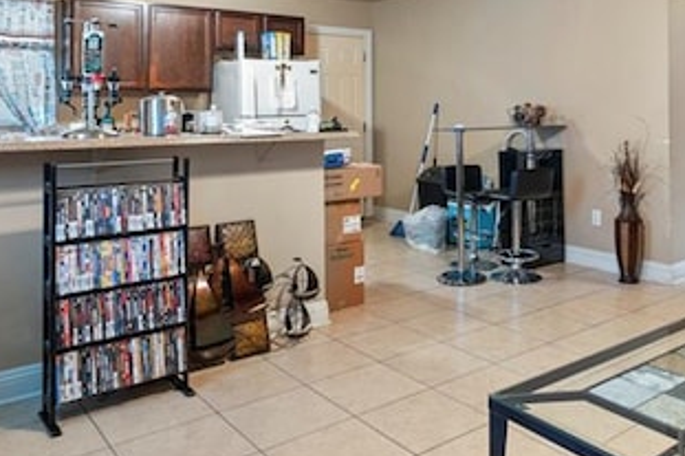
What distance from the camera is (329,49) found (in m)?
6.97

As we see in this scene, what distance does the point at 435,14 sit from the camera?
6.26 meters

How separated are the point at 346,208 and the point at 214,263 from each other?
1007 millimetres

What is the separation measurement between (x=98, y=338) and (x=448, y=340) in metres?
1.68

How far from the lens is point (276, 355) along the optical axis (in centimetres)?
357

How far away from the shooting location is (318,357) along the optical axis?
3.49 metres

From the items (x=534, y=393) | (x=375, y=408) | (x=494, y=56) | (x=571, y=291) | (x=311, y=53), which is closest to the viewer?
(x=534, y=393)

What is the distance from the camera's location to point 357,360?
3.44m

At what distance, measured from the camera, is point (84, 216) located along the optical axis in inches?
115

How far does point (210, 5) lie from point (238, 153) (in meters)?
3.15

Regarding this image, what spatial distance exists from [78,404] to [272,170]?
142cm

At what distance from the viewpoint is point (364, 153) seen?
24.1 feet

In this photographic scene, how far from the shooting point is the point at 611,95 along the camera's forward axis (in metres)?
4.70

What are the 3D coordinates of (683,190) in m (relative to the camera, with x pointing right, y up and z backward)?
(2.49, 0.26, -4.51)

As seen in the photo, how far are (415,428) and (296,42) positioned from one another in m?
4.70

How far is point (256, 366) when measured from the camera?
11.3 ft

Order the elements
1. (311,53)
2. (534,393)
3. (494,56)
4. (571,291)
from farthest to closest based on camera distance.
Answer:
(311,53) → (494,56) → (571,291) → (534,393)

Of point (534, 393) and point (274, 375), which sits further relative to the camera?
point (274, 375)

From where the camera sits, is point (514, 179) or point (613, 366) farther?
point (514, 179)

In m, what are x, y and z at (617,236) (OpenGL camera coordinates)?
(1.97, -0.07, -4.53)

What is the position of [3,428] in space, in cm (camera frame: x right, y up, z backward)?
(-129, -76, -298)

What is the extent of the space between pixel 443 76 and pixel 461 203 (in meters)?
1.98

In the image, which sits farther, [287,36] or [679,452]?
[287,36]
